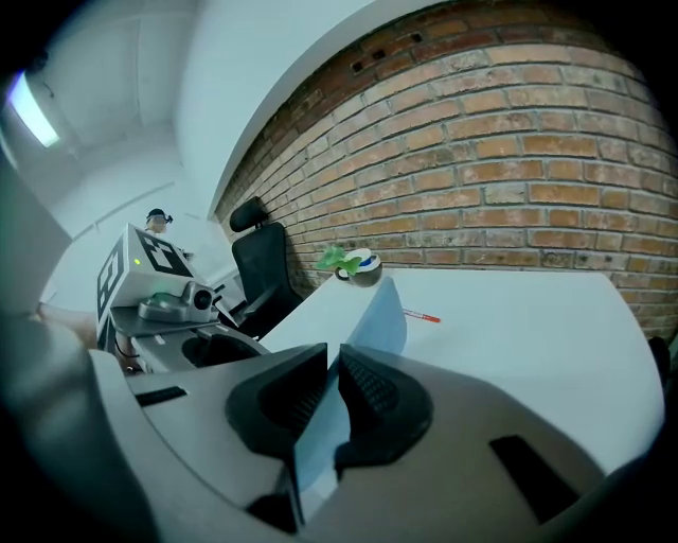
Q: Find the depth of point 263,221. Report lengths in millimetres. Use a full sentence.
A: Along the camera's viewing axis, point 263,221 is 1060 mm out.
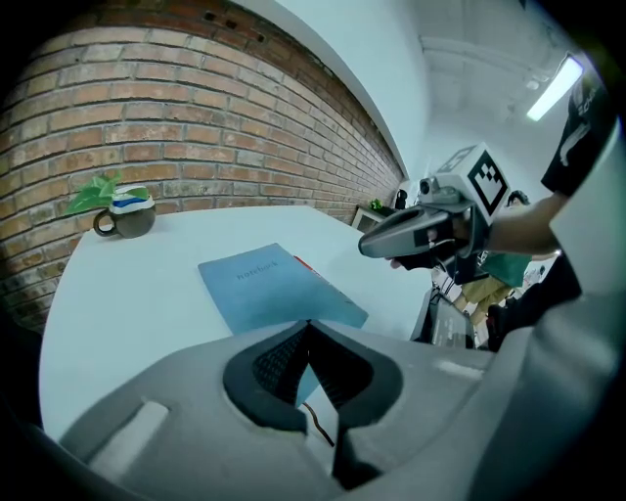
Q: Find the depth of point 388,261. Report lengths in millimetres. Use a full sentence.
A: Along the camera's viewing axis, point 388,261 is 397 mm out.
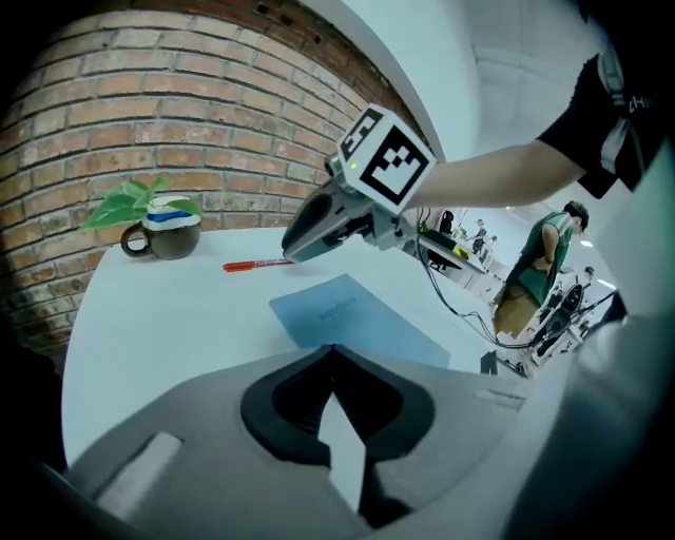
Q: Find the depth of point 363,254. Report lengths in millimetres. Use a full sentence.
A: Along the camera's viewing axis, point 363,254 is 430 mm out.
